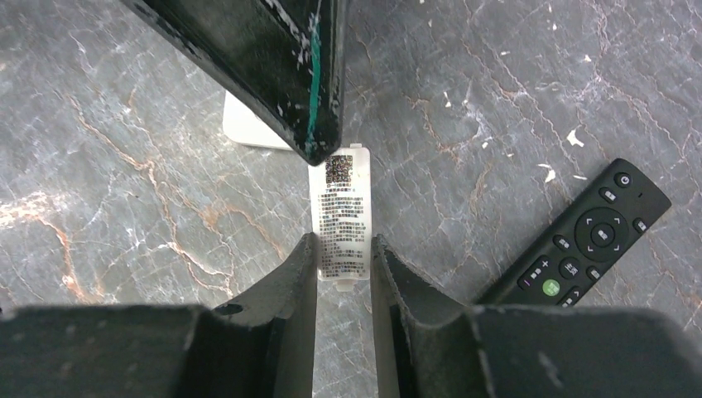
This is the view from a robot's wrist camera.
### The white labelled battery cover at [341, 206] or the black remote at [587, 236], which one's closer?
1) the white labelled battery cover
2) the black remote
1) the white labelled battery cover

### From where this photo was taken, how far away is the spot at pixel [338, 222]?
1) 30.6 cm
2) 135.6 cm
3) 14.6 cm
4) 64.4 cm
3) 14.6 cm

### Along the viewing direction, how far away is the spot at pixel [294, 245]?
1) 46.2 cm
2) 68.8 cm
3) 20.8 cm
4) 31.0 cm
3) 20.8 cm

